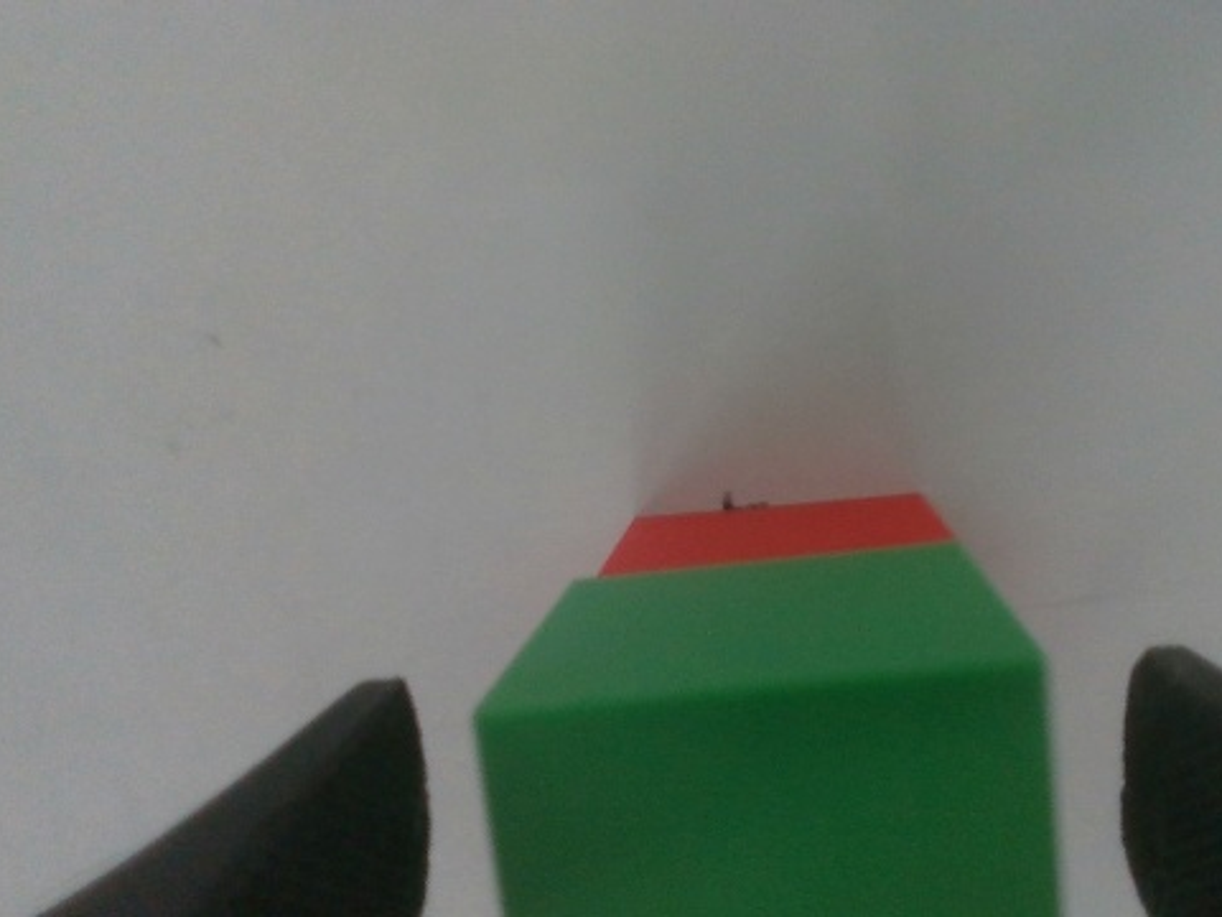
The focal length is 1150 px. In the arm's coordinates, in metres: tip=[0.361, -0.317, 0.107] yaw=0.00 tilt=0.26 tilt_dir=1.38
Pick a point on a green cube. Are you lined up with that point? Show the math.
Green cube: at (775, 739)
Where the gripper would land: (786, 758)
Gap right in the picture ≈ -0.002 m
Gap up in the picture ≈ 0.009 m
Picture right, in the arm's axes = (cos(yaw), sin(yaw)) = (cos(0.00), sin(0.00)) = (1.000, 0.000)
Picture up, in the arm's axes = (-sin(yaw), cos(yaw)) = (0.000, 1.000)
Move = gap right × picture right + gap up × picture up = -0.002 × (1.000, 0.000) + 0.009 × (0.000, 1.000) = (-0.002, 0.009) m
New position = tip + move = (0.361, -0.317) + (-0.002, 0.009) = (0.359, -0.308) m
Distance to move = √((-0.002)² + 0.009²) = 0.009 m
Lined up (within 0.02 m)? 0.009 < 0.02, so yes
